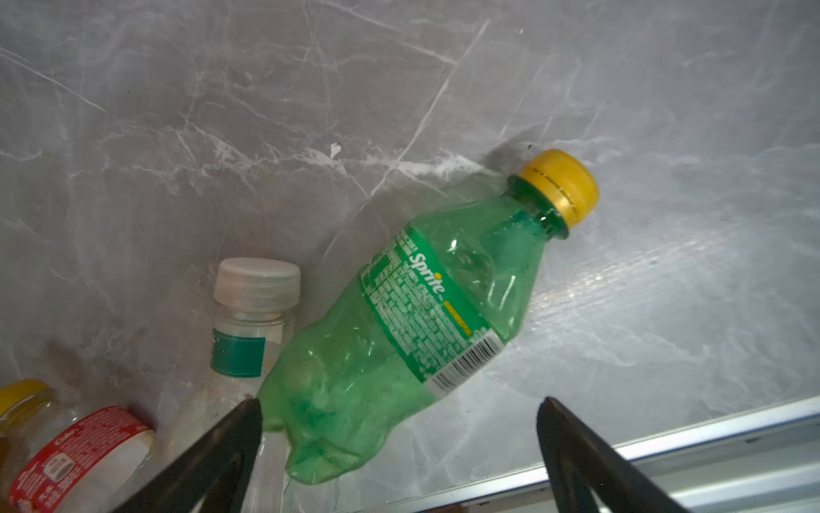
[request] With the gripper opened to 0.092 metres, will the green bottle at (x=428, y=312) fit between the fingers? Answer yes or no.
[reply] Yes
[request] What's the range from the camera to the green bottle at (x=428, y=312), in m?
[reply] About 0.103 metres
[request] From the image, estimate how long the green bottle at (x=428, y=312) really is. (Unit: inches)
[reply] About 5.9 inches
